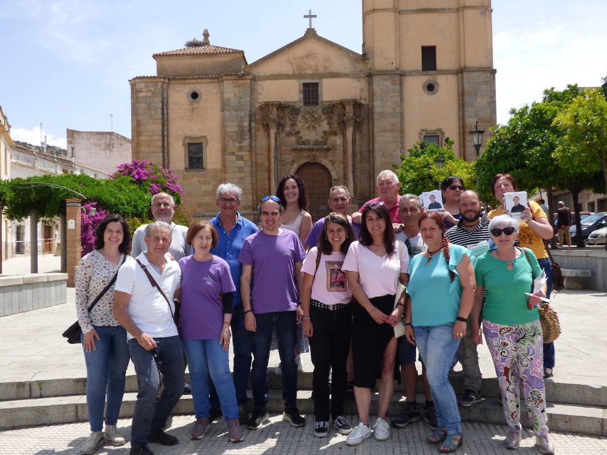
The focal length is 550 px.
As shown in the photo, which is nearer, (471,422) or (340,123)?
(471,422)

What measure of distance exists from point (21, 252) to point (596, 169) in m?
43.2

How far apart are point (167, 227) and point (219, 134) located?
23928mm

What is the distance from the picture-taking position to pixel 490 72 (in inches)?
1033

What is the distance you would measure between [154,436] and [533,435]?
3070mm

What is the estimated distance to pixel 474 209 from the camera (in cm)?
465

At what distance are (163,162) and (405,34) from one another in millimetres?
13448

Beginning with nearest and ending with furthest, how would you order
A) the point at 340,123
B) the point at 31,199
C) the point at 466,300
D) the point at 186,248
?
the point at 466,300, the point at 186,248, the point at 31,199, the point at 340,123

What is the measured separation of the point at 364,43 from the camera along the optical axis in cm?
2799

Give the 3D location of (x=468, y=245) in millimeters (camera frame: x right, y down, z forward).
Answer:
(1394, 149, 4656)

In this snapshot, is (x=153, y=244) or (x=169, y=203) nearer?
(x=153, y=244)

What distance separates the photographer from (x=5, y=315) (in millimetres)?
10376

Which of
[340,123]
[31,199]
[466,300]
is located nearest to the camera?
[466,300]

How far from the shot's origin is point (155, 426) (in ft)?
14.5

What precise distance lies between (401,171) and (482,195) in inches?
133

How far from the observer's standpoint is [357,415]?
197 inches

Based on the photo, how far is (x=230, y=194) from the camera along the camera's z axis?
4946 millimetres

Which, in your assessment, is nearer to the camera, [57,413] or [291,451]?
[291,451]

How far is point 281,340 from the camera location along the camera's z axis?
4.68 metres

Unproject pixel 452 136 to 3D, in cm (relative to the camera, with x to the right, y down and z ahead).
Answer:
(720, -441, 2656)

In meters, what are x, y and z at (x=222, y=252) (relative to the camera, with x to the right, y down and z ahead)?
(-0.73, 0.23, 4.96)

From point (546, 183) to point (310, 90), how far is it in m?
12.1

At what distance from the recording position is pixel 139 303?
13.8 ft
